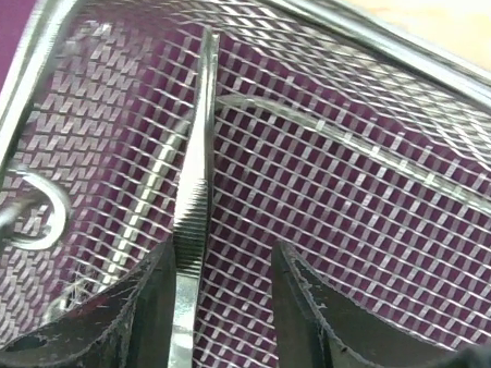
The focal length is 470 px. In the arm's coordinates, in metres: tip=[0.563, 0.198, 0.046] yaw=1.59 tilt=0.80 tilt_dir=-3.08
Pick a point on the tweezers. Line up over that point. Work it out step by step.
Tweezers: at (196, 179)
Spot straight below the gripper: (226, 241)
Gap right in the image ≈ -0.009 m
Gap up in the image ≈ 0.022 m
Image right, in the arm's axes = (cos(yaw), sin(yaw)) = (cos(1.59), sin(1.59)) = (-0.019, 1.000)
Image up, in the arm's axes = (-sin(yaw), cos(yaw)) = (-1.000, -0.019)
Move = gap right × image right + gap up × image up = -0.009 × (-0.019, 1.000) + 0.022 × (-1.000, -0.019) = (-0.022, -0.009) m
Target = tip + move = (0.563, 0.198) + (-0.022, -0.009) = (0.541, 0.189) m
Length of the move = √((-0.022)² + (-0.009)²) = 0.024 m
Lined up already (within 0.02 m)? 0.024 ≥ 0.02, so no
